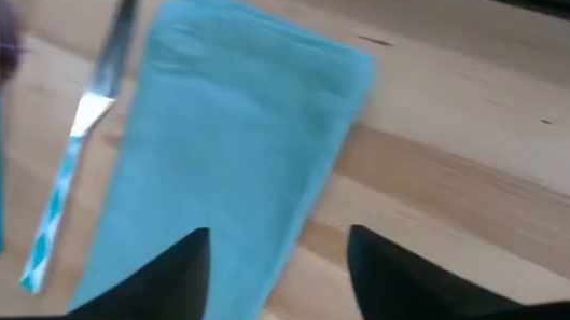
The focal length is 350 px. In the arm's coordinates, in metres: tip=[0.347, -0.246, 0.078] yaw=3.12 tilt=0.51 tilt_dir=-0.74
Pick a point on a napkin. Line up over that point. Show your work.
Napkin: pixel (228, 148)
Spot straight below the gripper: (323, 212)
Error right in the picture ≈ -0.050 m
Error up in the picture ≈ 0.033 m
Picture right, in the arm's axes = (cos(yaw), sin(yaw)) = (cos(3.12), sin(3.12)) = (-1.000, 0.022)
Picture up, in the arm's axes = (-sin(yaw), cos(yaw)) = (-0.022, -1.000)
Move = error right · picture right + error up · picture up = -0.050 · (-1.000, 0.022) + 0.033 · (-0.022, -1.000) = (0.049, -0.034) m
Goal = tip + move = (0.347, -0.246) + (0.049, -0.034) = (0.396, -0.280) m
Length of the move = √(0.049² + (-0.034)²) = 0.060 m
Already lined up (within 0.02 m)? 0.060 ≥ 0.02, so no
